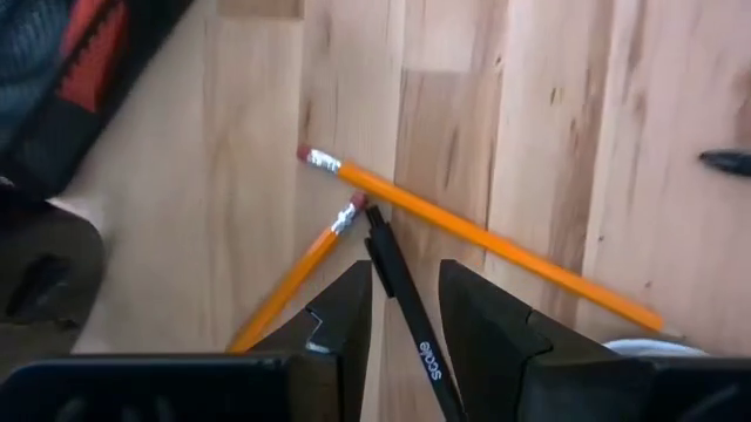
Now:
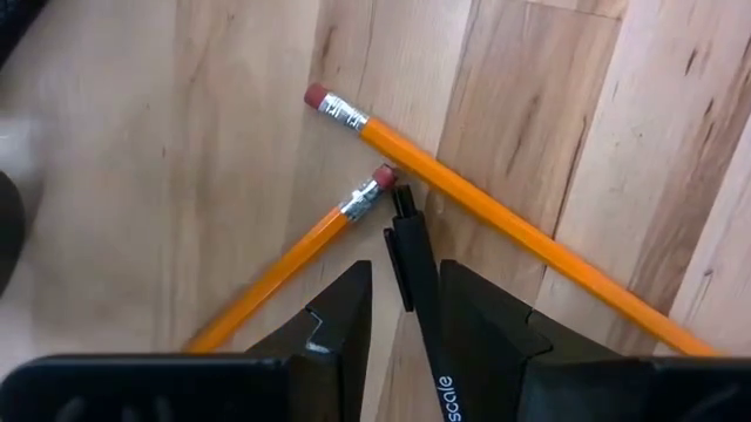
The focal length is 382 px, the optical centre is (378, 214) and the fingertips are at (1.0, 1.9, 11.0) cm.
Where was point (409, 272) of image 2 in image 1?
[386, 267]
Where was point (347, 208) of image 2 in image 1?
[335, 226]
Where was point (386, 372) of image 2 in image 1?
[380, 365]
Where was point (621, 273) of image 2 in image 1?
[540, 248]
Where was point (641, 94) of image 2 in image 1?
[525, 121]
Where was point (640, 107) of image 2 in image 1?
[526, 130]
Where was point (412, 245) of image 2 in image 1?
[386, 248]
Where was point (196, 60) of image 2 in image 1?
[218, 138]
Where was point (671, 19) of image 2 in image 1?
[533, 72]
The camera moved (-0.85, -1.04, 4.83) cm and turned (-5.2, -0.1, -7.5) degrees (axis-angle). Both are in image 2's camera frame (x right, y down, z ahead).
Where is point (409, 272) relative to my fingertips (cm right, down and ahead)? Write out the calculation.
Same point in image 1: (386, 267)
Lens distortion: small
With the camera's turn undone = (386, 267) rotated by (5.2, 0.1, 7.5) degrees = (382, 233)
Shift in y = 233 - 272 = -39 px
Pixels from centre = 233 - 214 = 19 px
Depth = (focal length · move down - pixels from centre · move ahead) / shift = (382 · (-1.04) - 19 · 4.83) / (-39) = (-397.28 - 91.77) / (-39) = -489.05 / (-39) = 12.5 cm
Right of the camera = (x - centre x) · depth / focal length = (409 - 378) · 12.5 / 382 = 1.0 cm
Down from the camera = (y - centre y) · depth / focal length = (272 - 214) · 12.5 / 382 = 1.9 cm
From the fingertips = (right, down, depth) - fingertips = (1.0, 1.9, 12.5) - (1.0, 1.9, 11.0) = (0.0, 0.0, 1.5) cm
If I closed now, would that point be between the fingertips? maybe
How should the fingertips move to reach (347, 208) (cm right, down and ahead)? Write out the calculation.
Same point in image 1: (335, 226)
Lens distortion: small
With the camera's turn undone = (335, 226) rotated by (5.2, 0.1, 7.5) degrees = (337, 186)
Shift in y = 186 - 208 = -22 px
Pixels from centre = 186 - 214 = -28 px
Depth = (focal length · move down - pixels from centre · move ahead) / shift = (382 · (-1.04) - (-28) · 4.83) / (-22) = (-397.28 - (-135.24)) / (-22) = -262.04 / (-22) = 11.9 cm
Right of the camera = (x - centre x) · depth / focal length = (347 - 378) · 11.9 / 382 = -1.0 cm
Down from the camera = (y - centre y) · depth / focal length = (208 - 214) · 11.9 / 382 = -0.2 cm
From the fingertips = (right, down, depth) - fingertips = (-1.0, -0.2, 11.9) - (1.0, 1.9, 11.0) = (-2.0, -2.1, 0.9) cm
If I closed now, would that point be between the fingertips? no
